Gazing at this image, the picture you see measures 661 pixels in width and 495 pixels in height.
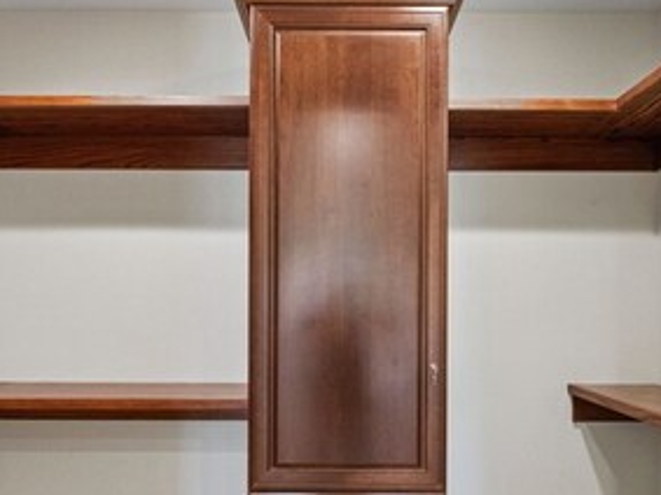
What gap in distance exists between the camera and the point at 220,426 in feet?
9.03

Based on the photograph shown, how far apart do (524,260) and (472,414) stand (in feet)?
2.04

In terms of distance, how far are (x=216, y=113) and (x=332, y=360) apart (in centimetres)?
95

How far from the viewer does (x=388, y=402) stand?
199 centimetres

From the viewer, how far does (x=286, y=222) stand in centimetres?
201

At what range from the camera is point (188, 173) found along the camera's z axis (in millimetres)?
2791

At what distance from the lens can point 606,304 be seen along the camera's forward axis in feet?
9.12

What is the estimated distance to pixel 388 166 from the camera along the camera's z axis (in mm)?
2014

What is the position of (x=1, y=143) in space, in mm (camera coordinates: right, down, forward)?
(-1233, -382, 2775)

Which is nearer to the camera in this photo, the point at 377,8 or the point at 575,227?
the point at 377,8

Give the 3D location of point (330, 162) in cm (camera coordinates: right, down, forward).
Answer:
(0, -23, 202)

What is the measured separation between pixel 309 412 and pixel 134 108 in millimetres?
1140

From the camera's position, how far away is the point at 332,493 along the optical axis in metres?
1.99

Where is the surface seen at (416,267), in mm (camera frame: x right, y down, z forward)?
(237, 58, 1996)

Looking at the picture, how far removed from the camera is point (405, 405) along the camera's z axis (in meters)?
1.99

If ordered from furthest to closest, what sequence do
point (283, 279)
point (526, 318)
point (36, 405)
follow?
point (526, 318), point (36, 405), point (283, 279)

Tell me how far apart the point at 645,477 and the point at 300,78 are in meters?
1.98

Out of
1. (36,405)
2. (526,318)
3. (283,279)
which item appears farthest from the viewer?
(526,318)

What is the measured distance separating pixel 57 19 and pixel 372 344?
185 centimetres

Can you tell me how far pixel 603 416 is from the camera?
2.67 m

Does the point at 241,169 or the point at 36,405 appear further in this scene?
the point at 241,169

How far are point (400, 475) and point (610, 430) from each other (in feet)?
3.76

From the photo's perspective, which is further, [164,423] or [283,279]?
[164,423]
